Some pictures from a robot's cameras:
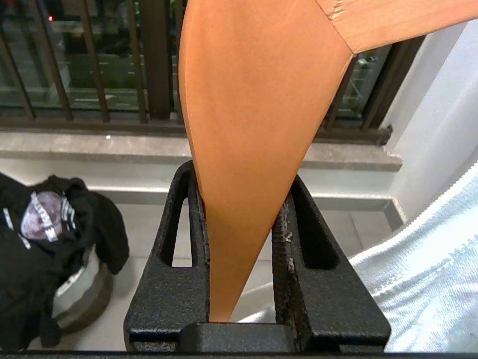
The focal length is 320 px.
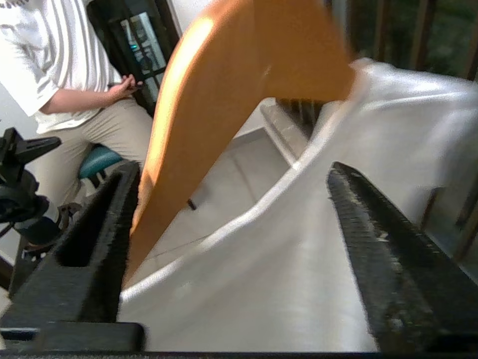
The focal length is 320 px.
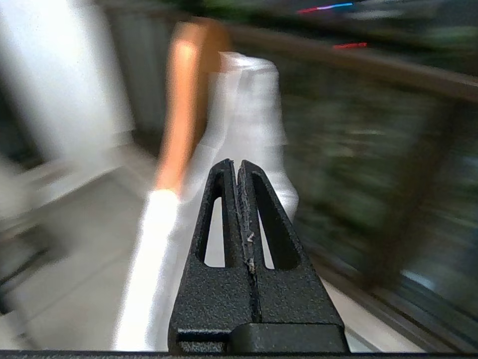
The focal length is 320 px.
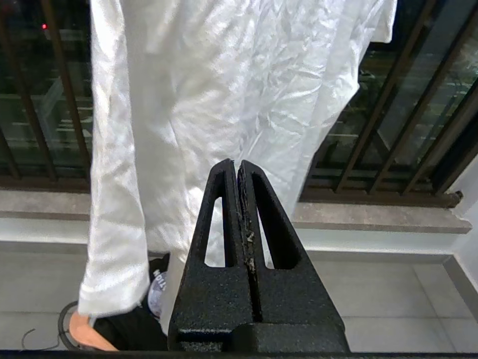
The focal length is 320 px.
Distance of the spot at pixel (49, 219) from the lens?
1.095 metres

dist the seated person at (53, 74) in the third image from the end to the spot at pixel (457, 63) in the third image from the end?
1.245 metres

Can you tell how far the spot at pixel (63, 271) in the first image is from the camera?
0.635 metres

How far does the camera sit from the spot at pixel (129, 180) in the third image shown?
1.861 metres

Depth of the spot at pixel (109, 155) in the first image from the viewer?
1.023 metres

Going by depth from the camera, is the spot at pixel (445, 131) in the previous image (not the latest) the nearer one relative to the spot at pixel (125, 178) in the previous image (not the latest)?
yes

